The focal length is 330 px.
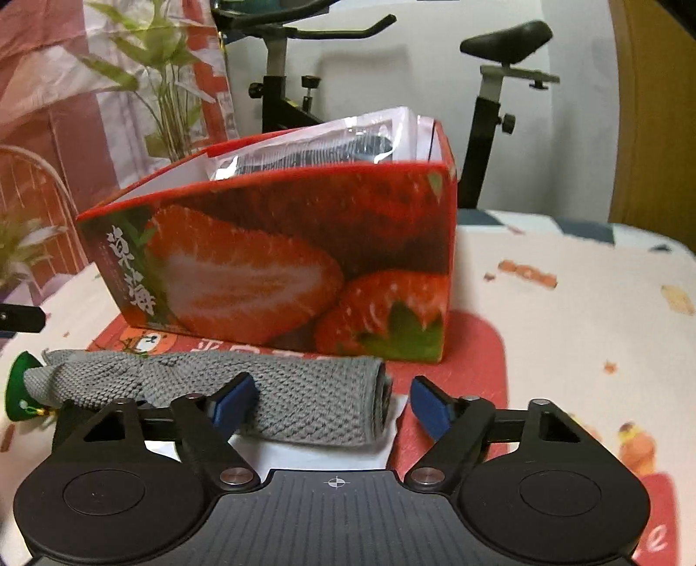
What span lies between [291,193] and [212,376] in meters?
0.104

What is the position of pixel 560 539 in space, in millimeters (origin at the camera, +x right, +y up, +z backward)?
(40, -41, -35)

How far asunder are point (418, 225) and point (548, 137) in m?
1.033

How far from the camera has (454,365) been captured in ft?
0.648

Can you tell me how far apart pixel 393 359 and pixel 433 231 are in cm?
9.4

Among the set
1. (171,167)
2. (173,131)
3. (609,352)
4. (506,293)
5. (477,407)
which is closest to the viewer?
(477,407)

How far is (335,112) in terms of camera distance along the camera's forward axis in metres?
0.992

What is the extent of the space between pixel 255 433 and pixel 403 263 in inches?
4.41

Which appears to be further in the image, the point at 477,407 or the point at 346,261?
the point at 346,261

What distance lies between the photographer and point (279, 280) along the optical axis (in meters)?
0.191

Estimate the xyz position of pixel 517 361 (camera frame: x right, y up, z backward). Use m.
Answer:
(0.121, -0.038, -0.188)

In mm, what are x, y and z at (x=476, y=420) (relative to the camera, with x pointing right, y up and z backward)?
(42, -35, -86)

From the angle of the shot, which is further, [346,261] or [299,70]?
[299,70]

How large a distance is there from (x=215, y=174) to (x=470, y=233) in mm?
315

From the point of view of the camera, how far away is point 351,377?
143mm

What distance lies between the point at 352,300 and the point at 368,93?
1008mm

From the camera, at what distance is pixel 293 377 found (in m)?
0.148

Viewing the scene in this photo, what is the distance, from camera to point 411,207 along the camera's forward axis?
0.142 metres

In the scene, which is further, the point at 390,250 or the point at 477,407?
the point at 390,250

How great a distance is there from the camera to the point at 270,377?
5.95 inches

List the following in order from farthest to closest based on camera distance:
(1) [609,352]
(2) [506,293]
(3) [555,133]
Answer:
(3) [555,133], (2) [506,293], (1) [609,352]

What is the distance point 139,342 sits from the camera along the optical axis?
0.265 metres

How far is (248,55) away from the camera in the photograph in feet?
2.972
